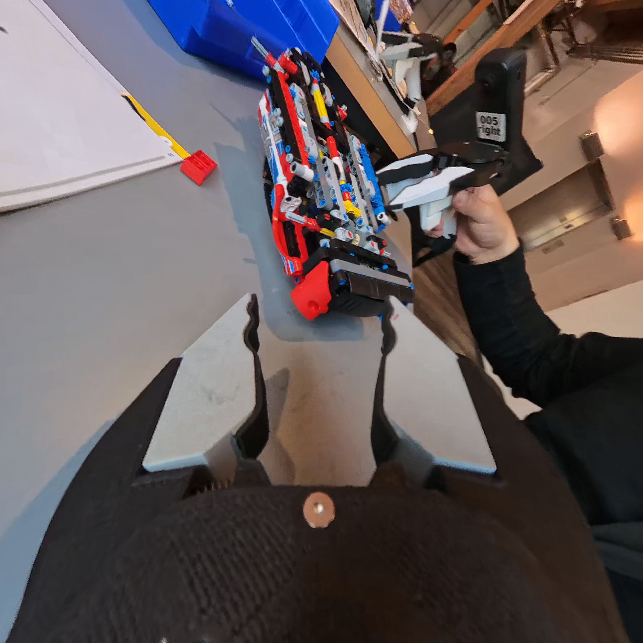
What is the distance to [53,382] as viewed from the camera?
10.8cm

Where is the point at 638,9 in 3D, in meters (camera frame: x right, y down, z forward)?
(4.754, -4.688, 4.050)

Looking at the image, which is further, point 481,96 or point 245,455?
point 481,96

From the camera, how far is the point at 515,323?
406 millimetres

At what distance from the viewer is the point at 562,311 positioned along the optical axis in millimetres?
2612

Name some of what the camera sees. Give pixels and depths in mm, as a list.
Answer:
- grey table [104, 278]: 135 mm
- loose red brick [198, 167]: 199 mm
- lego model [323, 181]: 207 mm

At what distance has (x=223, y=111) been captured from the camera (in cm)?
26.6

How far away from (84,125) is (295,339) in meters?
0.18

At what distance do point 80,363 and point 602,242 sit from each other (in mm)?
7172

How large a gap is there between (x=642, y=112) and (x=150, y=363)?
22.680 feet

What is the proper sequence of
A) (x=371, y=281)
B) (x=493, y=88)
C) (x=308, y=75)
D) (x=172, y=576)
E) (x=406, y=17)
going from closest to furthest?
(x=172, y=576) < (x=371, y=281) < (x=308, y=75) < (x=493, y=88) < (x=406, y=17)

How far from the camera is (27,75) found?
14.8 centimetres

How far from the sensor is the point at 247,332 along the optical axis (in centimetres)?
10.2

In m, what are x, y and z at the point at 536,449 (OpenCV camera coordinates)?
(0.051, 0.030, 0.064)

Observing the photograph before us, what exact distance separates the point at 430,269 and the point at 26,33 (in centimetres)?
324.8

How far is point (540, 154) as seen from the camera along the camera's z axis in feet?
14.94

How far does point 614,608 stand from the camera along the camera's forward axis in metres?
0.04

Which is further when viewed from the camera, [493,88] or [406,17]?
[406,17]
